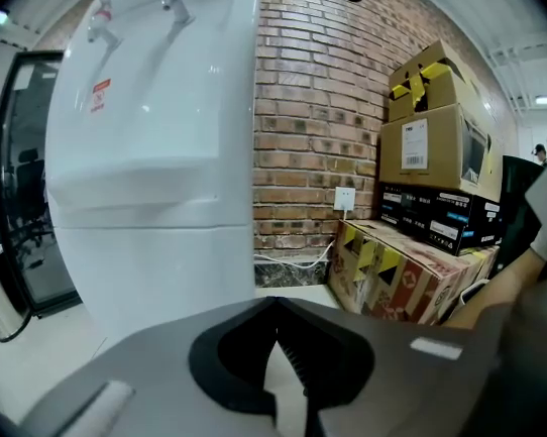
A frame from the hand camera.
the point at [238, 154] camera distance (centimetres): 11.4
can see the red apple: No
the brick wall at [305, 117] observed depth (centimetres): 46.8
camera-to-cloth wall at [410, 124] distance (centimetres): Not found
